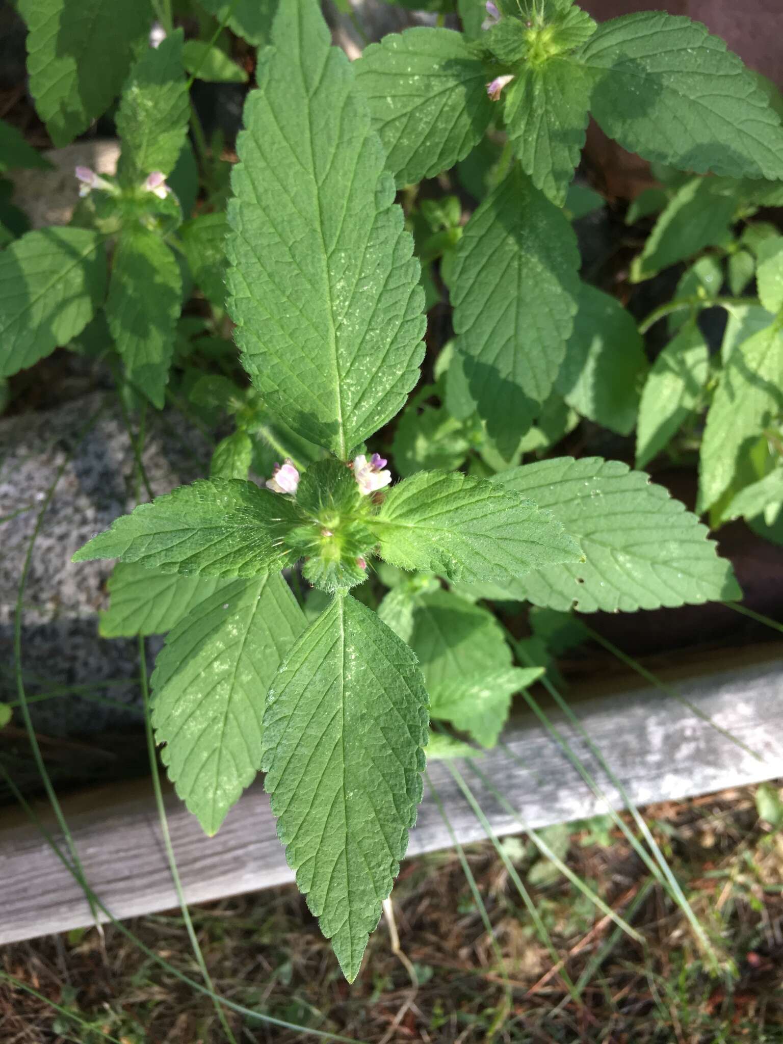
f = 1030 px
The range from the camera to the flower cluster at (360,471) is 19.7 cm.
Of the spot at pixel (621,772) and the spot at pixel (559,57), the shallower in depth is the spot at pixel (559,57).
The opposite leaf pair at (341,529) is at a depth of 19.7 cm.
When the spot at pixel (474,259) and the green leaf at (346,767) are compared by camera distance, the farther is the spot at pixel (474,259).
